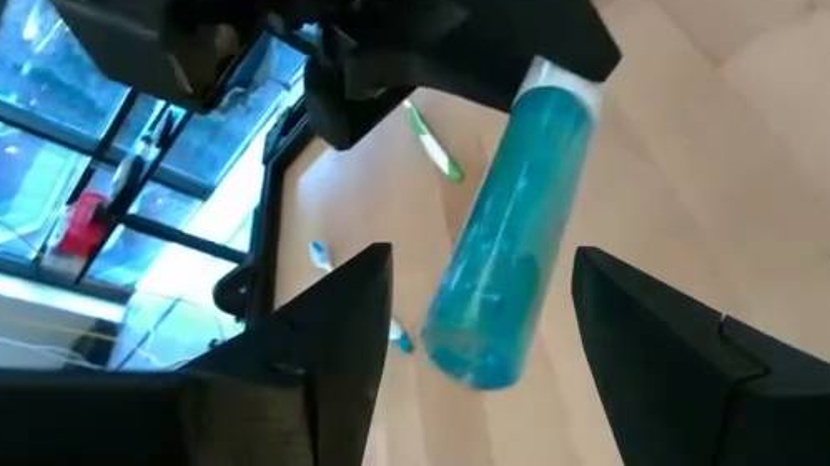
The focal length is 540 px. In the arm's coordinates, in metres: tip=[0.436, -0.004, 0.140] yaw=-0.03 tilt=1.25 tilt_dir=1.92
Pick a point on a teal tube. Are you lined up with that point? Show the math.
Teal tube: at (478, 333)
Spot straight below the gripper: (482, 267)
Gap right in the image ~ -0.002 m
Gap up in the image ~ -0.014 m
Image right, in the arm's axes = (cos(yaw), sin(yaw)) = (cos(-0.03), sin(-0.03)) = (1.000, -0.030)
Image up, in the arm's axes = (-sin(yaw), cos(yaw)) = (0.030, 1.000)
Move = gap right * image right + gap up * image up = -0.002 * (1.000, -0.030) + (-0.014) * (0.030, 1.000) = (-0.002, -0.014) m
Goal = tip + move = (0.436, -0.004) + (-0.002, -0.014) = (0.434, -0.018) m
Length of the move = sqrt((-0.002)**2 + (-0.014)**2) = 0.014 m
Lined up (within 0.02 m)? 0.014 < 0.02, so yes
